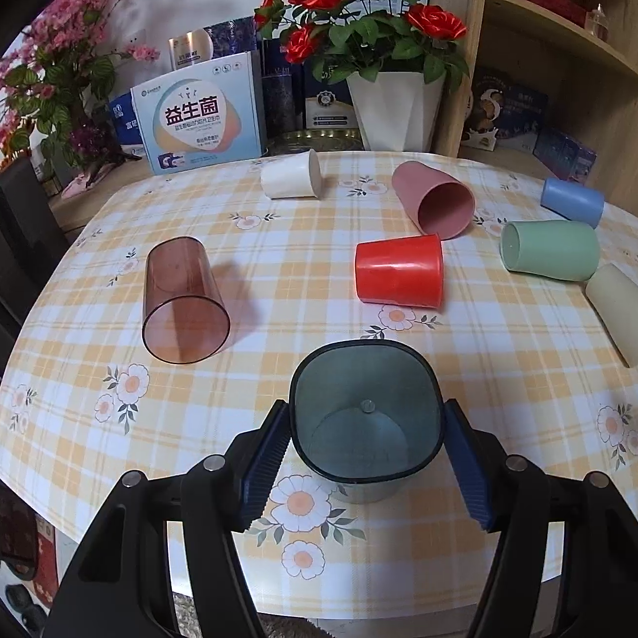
gripper opening for the red cup at (400,271) = 2.6 inches.
the blue-white box at (199,114) camera depth = 16.3 inches.
